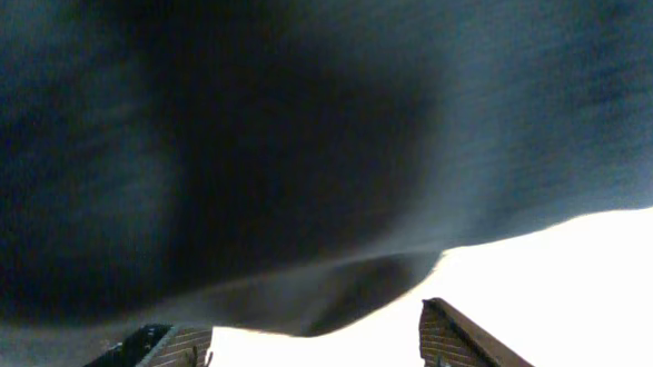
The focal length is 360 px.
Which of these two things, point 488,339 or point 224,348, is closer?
point 488,339

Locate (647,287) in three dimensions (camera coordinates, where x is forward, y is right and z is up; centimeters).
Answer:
(18.9, 16.7, -5.4)

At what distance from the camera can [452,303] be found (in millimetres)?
191

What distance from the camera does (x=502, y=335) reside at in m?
0.19

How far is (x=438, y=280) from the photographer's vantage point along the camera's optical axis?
0.19m

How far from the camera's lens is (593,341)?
186 mm

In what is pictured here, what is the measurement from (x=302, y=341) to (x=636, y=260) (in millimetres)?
181

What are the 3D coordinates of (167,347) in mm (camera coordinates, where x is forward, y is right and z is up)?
(68, -30, -31)

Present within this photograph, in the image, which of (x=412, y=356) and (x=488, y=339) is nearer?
(x=488, y=339)

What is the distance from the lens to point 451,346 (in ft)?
0.25

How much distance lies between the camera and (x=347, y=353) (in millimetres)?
189

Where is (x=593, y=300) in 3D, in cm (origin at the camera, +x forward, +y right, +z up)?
(18.9, 13.9, -6.1)

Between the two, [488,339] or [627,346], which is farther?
[627,346]

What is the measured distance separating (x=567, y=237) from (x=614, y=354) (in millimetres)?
61

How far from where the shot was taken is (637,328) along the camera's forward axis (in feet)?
0.61

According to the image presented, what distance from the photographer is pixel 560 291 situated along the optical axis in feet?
0.62

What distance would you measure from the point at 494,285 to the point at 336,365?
0.306 feet

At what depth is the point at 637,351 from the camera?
185 millimetres

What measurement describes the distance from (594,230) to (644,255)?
0.090 ft

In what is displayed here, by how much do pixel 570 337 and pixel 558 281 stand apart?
0.03 metres
